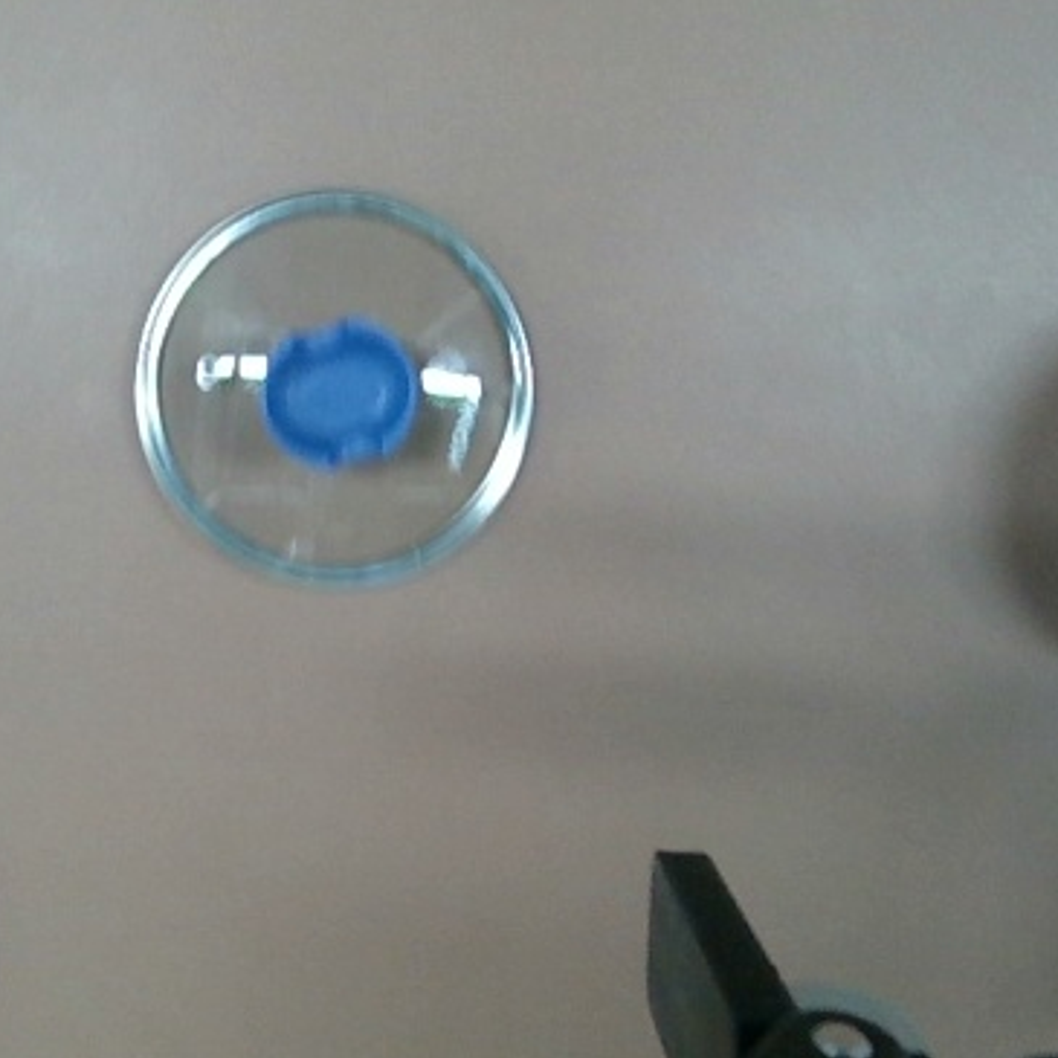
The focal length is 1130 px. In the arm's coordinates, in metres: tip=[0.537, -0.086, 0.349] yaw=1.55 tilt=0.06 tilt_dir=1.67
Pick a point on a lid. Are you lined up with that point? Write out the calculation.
Lid: at (331, 384)
Where the gripper would land: (326, 567)
Error right in the picture ~ 0.004 m
Error up in the picture ~ 0.082 m
Picture right, in the arm's axes = (cos(yaw), sin(yaw)) = (cos(1.55), sin(1.55)) = (0.021, 1.000)
Picture up, in the arm's axes = (-sin(yaw), cos(yaw)) = (-1.000, 0.021)
Move = error right * picture right + error up * picture up = 0.004 * (0.021, 1.000) + 0.082 * (-1.000, 0.021) = (-0.082, 0.006) m
Target = tip + move = (0.537, -0.086) + (-0.082, 0.006) = (0.455, -0.080) m
Length of the move = sqrt((-0.082)**2 + 0.006**2) = 0.082 m
Lined up (within 0.02 m)? 0.082 >= 0.02, so no
